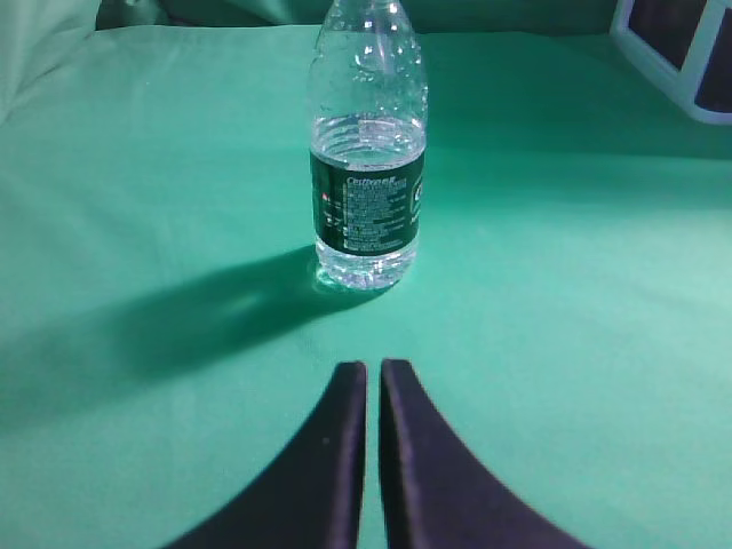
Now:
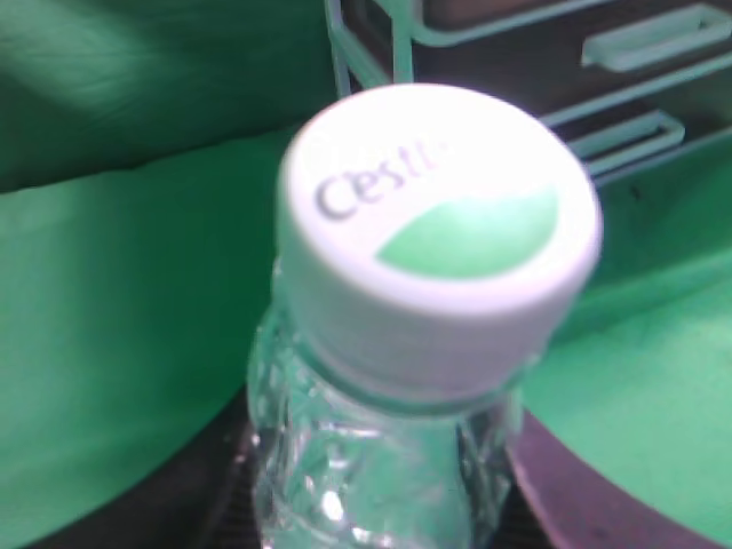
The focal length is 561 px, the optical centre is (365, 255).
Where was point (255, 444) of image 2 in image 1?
on the gripper
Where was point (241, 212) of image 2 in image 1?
[512, 65]
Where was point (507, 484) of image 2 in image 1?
on the gripper
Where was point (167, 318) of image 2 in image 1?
[440, 106]
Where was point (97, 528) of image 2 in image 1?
on the gripper
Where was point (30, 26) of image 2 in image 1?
out of view
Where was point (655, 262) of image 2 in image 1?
out of view
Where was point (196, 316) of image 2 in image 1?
[466, 110]
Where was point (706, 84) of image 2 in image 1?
out of view
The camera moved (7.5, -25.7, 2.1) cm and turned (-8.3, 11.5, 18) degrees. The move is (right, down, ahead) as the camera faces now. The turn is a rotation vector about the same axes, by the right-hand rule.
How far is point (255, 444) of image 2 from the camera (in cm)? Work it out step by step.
In image 1: it moves with the camera, so can't triangulate
Depth ≈ 8.3 cm
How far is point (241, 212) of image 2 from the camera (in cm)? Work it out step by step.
In image 1: (512, 65)
Lens distortion: small
Without the rotation = (512, 65) rotated by (8.3, -11.5, -18) degrees = (322, -46)
Disparity in y = -46 - 212 = -258 px
Pixels from centre = -46 - 255 = -301 px
Depth = (focal length * move down - pixels from centre * move ahead) / disparity = (561 * (-25.7) - (-301) * 2.1) / (-258) = (-14417.7 - (-632.1)) / (-258) = -13785.6 / (-258) = 53.4 cm
